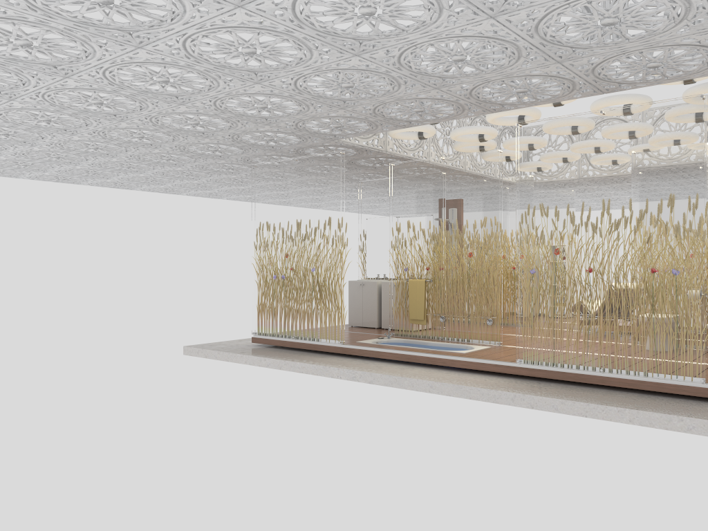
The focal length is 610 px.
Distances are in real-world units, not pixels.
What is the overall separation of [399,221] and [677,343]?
4.40m

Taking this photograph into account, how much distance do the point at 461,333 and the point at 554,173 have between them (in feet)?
9.49

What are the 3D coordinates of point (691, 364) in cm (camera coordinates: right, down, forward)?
(306, 89, 557)

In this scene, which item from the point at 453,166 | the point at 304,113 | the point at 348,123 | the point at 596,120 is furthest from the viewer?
the point at 453,166

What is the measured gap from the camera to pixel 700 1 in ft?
13.1

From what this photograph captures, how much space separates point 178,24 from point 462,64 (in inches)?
92.8

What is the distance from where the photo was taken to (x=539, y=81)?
18.9ft

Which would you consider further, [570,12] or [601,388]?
[601,388]

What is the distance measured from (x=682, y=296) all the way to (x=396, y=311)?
14.1ft

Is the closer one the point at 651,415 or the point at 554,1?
the point at 554,1

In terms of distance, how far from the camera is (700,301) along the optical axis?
18.1 ft

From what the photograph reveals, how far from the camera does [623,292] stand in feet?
19.5

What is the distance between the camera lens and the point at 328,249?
8.37m

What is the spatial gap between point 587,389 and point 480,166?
3.44 meters

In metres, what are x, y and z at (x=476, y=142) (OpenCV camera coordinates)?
(1.97, -1.98, 9.85)

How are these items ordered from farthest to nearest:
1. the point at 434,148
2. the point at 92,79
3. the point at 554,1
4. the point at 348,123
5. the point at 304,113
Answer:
1. the point at 434,148
2. the point at 348,123
3. the point at 304,113
4. the point at 92,79
5. the point at 554,1

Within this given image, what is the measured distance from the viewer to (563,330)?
6.31 metres

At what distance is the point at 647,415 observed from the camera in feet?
17.0

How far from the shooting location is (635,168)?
231 inches

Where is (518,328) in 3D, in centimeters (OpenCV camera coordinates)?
(178, 68, 662)

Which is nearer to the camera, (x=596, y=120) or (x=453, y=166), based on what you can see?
(x=596, y=120)

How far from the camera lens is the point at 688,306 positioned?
5.58 m

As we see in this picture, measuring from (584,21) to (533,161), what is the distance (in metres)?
2.28
